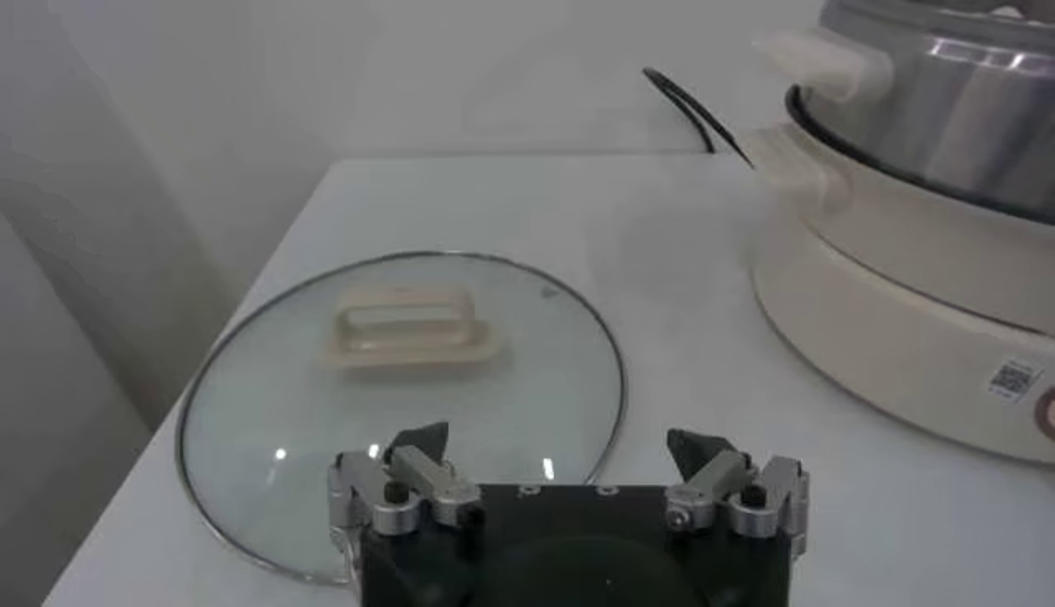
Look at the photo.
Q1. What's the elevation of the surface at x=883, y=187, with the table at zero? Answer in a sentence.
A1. It's 5 inches up.

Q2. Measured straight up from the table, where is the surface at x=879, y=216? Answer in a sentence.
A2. It's 5 inches up.

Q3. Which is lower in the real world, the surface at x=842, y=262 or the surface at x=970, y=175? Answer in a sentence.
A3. The surface at x=842, y=262 is lower.

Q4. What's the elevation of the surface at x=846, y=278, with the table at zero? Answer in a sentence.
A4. It's 3 inches up.

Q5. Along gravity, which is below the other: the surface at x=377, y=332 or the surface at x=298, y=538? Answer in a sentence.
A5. The surface at x=298, y=538 is lower.

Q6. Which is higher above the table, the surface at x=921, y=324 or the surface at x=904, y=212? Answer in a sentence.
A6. It's the surface at x=904, y=212.

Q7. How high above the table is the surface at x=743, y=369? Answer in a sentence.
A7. Its height is 0 inches.

